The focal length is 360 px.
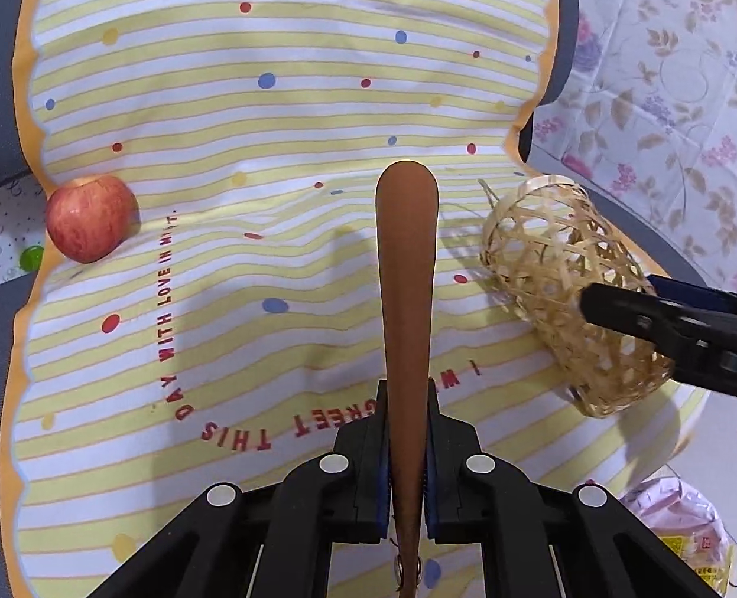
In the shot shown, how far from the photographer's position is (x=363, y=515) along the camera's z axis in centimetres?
6.3

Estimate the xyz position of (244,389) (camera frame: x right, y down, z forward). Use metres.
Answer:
(-0.060, 0.043, 0.164)

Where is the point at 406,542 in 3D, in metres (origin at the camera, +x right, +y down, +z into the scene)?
(0.009, 0.065, 0.081)

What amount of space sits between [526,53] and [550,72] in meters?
0.053

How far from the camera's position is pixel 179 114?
0.244 meters

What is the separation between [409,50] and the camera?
30.0 centimetres

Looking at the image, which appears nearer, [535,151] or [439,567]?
[439,567]

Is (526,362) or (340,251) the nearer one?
(526,362)

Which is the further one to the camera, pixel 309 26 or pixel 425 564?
pixel 309 26

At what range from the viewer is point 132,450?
0.139 metres

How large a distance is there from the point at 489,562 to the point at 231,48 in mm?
329

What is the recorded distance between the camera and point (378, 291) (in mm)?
223

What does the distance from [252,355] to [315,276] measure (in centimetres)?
7.7

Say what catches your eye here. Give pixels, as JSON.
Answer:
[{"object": "red apple", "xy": [91, 219]}, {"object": "pink plastic bag", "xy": [679, 520]}]

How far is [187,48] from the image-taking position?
20.8 centimetres

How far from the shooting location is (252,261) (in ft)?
0.787

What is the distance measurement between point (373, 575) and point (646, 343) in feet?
0.515

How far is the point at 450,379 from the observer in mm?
180
